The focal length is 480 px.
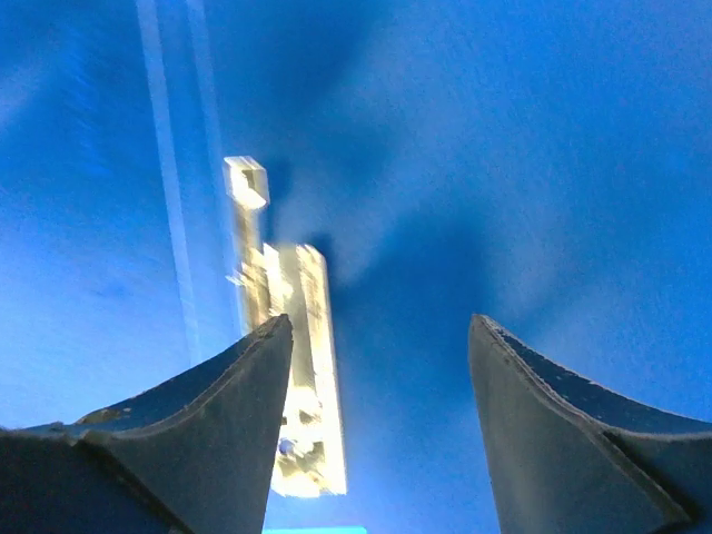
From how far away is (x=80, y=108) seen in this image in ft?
0.600

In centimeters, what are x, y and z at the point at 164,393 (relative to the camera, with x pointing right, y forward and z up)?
(-3.4, 8.7, -2.3)

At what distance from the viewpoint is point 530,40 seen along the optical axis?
18.2cm

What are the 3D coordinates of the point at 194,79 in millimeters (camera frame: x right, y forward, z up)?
(-60, 182, 70)

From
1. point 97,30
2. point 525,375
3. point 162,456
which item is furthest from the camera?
point 97,30

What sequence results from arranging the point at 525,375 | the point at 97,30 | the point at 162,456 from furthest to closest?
the point at 97,30 → the point at 525,375 → the point at 162,456

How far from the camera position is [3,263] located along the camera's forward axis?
0.621 feet

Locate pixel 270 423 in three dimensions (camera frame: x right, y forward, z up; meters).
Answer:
(-0.021, 0.122, -0.039)

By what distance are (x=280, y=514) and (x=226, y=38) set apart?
19.0 cm

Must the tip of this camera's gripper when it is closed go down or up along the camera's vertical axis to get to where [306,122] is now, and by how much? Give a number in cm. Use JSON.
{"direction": "up", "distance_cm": 7.3}

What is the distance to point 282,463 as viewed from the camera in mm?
192

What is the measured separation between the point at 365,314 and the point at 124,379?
99mm

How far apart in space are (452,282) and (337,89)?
87 millimetres

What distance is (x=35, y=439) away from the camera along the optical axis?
4.3 cm

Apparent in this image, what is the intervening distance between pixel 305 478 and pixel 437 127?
0.490 feet

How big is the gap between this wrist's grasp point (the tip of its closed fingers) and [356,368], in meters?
0.053

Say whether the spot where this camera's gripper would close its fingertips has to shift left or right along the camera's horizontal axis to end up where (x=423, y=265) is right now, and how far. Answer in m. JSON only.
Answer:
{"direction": "right", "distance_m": 0.020}

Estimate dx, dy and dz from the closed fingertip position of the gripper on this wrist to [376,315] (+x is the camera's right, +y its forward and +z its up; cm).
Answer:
(0.1, 4.5, -0.2)

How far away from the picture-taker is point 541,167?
0.616ft

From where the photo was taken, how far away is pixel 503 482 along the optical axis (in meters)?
0.105

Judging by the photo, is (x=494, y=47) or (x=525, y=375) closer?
(x=525, y=375)

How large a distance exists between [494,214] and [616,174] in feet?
0.174

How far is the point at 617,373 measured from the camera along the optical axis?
7.81 inches

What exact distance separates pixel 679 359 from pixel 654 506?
0.182m

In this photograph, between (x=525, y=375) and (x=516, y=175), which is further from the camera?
(x=516, y=175)

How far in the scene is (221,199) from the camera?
7.39 inches

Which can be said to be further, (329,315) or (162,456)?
(329,315)
